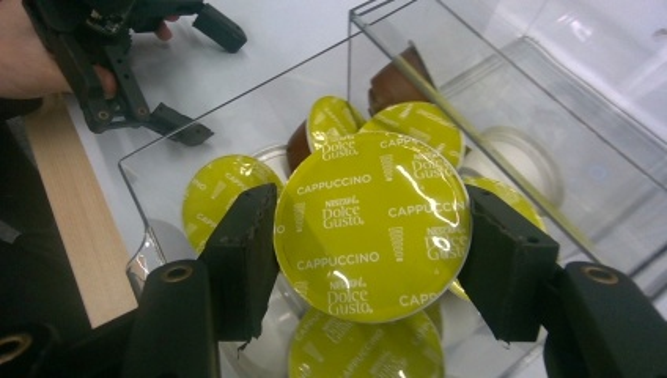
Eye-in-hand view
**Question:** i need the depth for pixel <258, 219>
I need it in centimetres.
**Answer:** The depth is 7.7 centimetres.

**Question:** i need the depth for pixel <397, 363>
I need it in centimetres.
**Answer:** The depth is 11.3 centimetres.

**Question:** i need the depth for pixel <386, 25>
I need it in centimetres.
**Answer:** The depth is 16.1 centimetres.

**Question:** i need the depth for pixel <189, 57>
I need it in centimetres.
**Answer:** The depth is 29.9 centimetres.

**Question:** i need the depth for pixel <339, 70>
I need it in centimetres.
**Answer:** The depth is 17.0 centimetres.

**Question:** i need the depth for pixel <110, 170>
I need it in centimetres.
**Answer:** The depth is 25.4 centimetres.

